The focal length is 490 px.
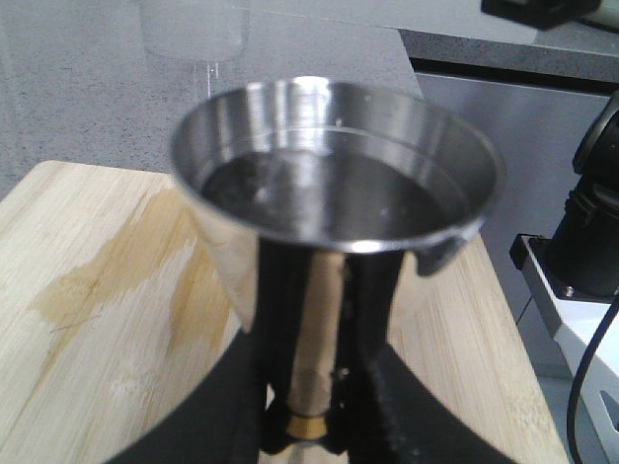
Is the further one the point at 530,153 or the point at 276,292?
the point at 530,153

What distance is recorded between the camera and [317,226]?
0.118m

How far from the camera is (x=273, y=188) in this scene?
0.378ft

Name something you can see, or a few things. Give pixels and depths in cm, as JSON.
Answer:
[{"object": "jigger", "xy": [335, 201], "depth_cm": 11.8}]

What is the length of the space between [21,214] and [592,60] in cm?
79.3

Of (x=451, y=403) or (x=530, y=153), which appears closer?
(x=451, y=403)

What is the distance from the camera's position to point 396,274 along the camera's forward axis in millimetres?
72

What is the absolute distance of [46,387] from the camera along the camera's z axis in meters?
0.189

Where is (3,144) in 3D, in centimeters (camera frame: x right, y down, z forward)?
(-21.6, -6.2, 34.6)

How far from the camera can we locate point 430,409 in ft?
0.245

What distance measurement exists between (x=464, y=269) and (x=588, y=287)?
0.221 metres

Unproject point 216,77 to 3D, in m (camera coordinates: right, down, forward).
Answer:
(-0.094, -0.156, 0.488)

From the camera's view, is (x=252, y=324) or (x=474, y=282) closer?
(x=252, y=324)

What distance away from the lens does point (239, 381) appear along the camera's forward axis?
8.1 centimetres

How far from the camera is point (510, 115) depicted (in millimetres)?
803

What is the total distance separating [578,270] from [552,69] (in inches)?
17.86

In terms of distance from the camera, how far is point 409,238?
0.355 feet
